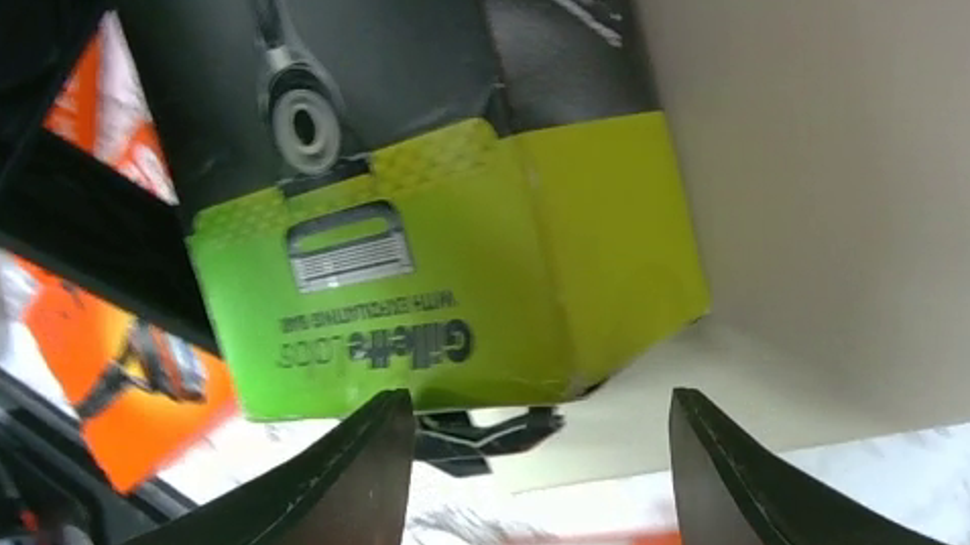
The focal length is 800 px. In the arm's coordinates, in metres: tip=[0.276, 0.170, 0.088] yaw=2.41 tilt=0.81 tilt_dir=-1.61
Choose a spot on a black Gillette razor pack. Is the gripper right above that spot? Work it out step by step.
Black Gillette razor pack: at (426, 222)
Where the gripper would land: (698, 321)
Offset right in the picture: about -0.014 m
Offset up in the picture: about 0.037 m
Picture right, in the arm's axes = (cos(yaw), sin(yaw)) = (cos(2.41), sin(2.41)) = (-0.744, 0.668)
Picture up, in the arm's axes = (-sin(yaw), cos(yaw)) = (-0.668, -0.744)
Move = offset right * picture right + offset up * picture up = -0.014 * (-0.744, 0.668) + 0.037 * (-0.668, -0.744) = (-0.014, -0.037) m
New position = tip + move = (0.276, 0.170) + (-0.014, -0.037) = (0.262, 0.133) m
Distance to move = sqrt((-0.014)^2 + (-0.037)^2) = 0.040 m
Lined up (within 0.02 m)? 0.040 >= 0.02, so no
